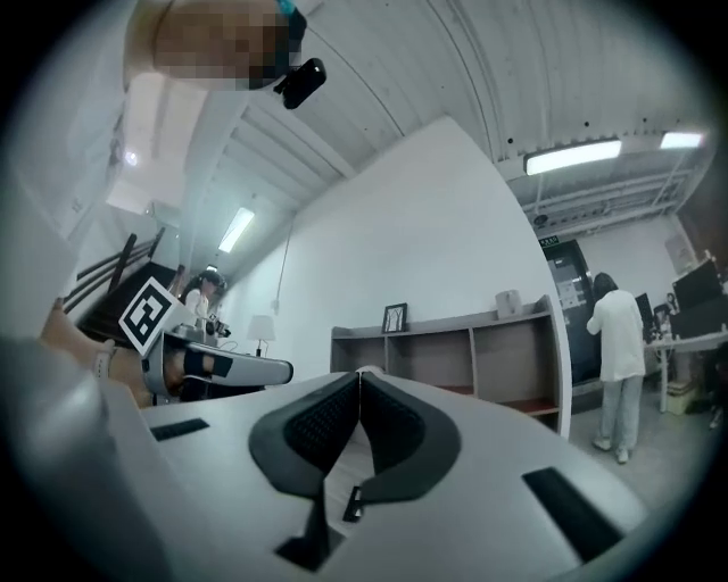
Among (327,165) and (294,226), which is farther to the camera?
(294,226)

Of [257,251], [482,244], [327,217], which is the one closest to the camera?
[482,244]

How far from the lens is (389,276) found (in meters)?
0.88

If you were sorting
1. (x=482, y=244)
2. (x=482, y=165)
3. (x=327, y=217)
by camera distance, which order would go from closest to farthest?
(x=482, y=244) → (x=482, y=165) → (x=327, y=217)

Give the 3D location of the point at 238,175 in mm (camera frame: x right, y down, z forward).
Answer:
(-1367, -1225, 1417)

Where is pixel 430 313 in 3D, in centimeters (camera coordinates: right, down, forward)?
(28.2, 10.7, 69.6)

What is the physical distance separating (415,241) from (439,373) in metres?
0.62

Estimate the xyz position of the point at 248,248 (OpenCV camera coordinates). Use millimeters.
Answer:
(-1995, -686, 2600)

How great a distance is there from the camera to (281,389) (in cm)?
7.6

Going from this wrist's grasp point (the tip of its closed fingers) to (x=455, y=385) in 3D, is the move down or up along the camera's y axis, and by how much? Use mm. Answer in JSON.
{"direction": "down", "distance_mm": 317}

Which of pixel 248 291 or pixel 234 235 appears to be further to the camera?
pixel 248 291

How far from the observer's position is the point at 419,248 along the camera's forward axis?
82.0 centimetres

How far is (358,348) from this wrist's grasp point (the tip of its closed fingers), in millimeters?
802

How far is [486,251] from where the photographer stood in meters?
0.62

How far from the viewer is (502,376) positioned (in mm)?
465

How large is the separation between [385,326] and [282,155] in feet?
5.97

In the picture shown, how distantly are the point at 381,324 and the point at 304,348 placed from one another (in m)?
0.64

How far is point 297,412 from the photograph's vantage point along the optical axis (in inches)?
2.23

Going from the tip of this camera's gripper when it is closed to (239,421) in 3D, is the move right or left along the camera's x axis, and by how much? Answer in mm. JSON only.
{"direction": "left", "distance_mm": 36}

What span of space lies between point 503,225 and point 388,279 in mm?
595

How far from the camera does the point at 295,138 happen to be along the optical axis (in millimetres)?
1208

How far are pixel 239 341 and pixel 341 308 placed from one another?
6.630ft

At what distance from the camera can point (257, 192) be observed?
65.96 inches

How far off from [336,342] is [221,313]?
13.493 ft

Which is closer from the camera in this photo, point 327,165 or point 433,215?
point 433,215

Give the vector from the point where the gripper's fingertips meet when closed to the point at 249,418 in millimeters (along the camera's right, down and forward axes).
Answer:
(-34, -6, -61)

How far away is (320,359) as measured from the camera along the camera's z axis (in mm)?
1008
